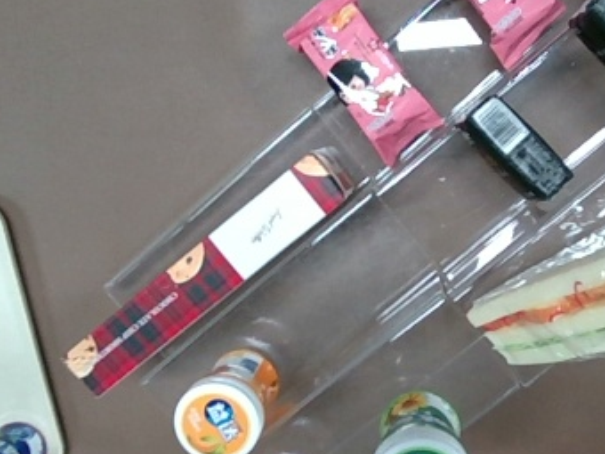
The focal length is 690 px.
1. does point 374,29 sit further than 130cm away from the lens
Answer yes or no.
no
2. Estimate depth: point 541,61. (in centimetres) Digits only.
52.6
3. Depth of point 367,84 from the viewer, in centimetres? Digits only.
49.4
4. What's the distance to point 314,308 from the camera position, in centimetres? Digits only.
58.3
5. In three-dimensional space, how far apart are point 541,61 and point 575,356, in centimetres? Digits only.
26.1
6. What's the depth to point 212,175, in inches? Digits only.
23.2
